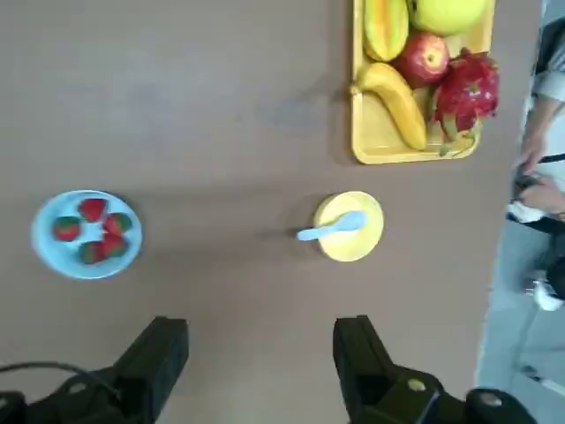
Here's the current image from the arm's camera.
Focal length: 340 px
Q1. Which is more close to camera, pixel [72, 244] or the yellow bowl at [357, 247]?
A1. It looks like pixel [72, 244] is nearer.

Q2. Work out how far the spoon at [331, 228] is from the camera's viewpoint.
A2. It's roughly 54.7 cm from the lens.

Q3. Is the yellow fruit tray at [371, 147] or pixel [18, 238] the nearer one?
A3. That would be pixel [18, 238].

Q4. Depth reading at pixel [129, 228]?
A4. Depth: 46.7 cm.

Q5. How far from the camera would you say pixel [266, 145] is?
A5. That's 53.1 cm.

